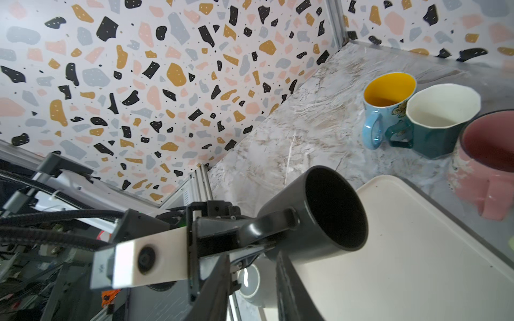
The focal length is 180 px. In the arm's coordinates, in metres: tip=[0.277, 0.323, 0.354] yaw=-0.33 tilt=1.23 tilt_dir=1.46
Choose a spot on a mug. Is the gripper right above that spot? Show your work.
Mug: pixel (445, 105)
Where the gripper would land: (353, 302)
Gap right in the picture ≈ 0.237 m
Gap up in the picture ≈ 0.228 m
Picture right, in the arm's axes = (cos(yaw), sin(yaw)) = (cos(-0.33), sin(-0.33)) = (0.946, -0.324)
Picture up, in the arm's axes = (-sin(yaw), cos(yaw)) = (0.324, 0.946)
Move = gap right · picture right + gap up · picture up = 0.237 · (0.946, -0.324) + 0.228 · (0.324, 0.946) = (0.298, 0.139) m
Goal = tip + move = (0.277, 0.323) + (0.298, 0.139) = (0.575, 0.462) m
Distance to move = √(0.298² + 0.139²) = 0.329 m
Lined up (within 0.02 m)? 0.329 ≥ 0.02, so no
